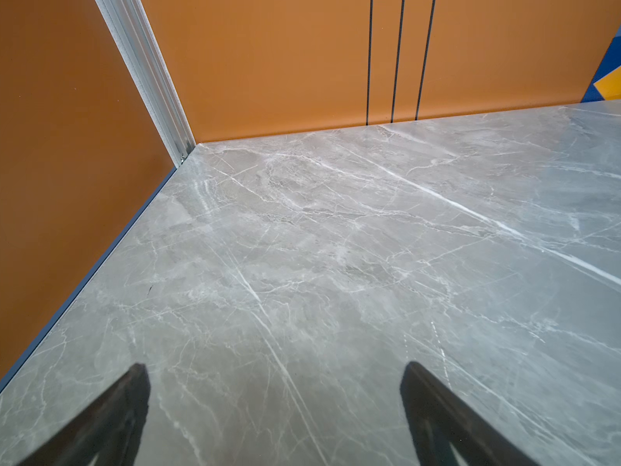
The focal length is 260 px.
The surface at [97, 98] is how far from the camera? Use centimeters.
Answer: The surface at [97, 98] sits about 31.5 cm away.
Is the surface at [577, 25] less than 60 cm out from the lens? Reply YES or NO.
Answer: YES.
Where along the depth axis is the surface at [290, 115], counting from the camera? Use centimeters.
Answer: Depth: 44.2 cm.
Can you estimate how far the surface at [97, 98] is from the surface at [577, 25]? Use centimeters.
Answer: Roughly 60.6 cm.
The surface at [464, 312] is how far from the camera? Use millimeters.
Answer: Estimated at 190 mm.
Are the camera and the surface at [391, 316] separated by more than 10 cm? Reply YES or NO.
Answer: YES.
